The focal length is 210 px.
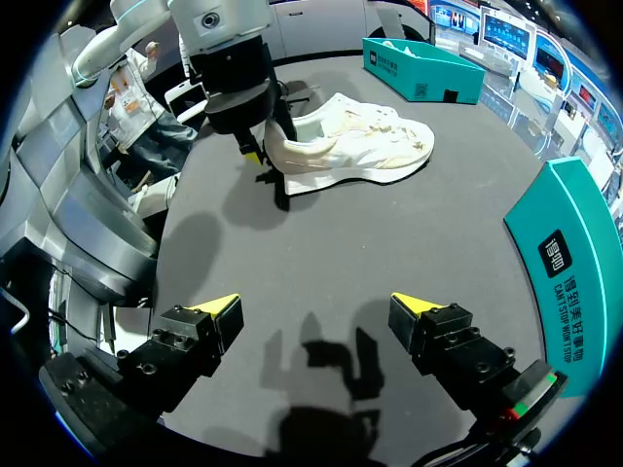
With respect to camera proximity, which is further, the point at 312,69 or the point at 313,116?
the point at 312,69

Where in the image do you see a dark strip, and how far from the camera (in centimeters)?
[281, 191], 33.4 centimeters

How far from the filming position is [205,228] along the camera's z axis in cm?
31.8

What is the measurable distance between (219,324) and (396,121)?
32.8 centimetres

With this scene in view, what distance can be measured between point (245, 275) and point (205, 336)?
0.666 ft

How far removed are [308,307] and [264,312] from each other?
5.6 cm

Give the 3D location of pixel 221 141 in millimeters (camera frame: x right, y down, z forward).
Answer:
(-235, -212, 459)

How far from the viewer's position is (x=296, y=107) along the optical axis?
49.1 centimetres

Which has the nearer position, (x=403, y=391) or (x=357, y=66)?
(x=403, y=391)

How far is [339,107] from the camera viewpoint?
0.867 ft

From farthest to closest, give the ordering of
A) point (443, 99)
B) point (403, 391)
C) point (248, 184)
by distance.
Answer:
point (443, 99)
point (248, 184)
point (403, 391)

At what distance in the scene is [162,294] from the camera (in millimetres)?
261

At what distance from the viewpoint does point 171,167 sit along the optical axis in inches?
44.26

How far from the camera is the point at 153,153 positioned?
3.218ft

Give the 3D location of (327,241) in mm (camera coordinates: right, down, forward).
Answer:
(19, 23, 274)

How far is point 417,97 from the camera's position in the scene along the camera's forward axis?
1.442 feet

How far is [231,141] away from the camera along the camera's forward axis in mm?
450

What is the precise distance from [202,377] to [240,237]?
218mm
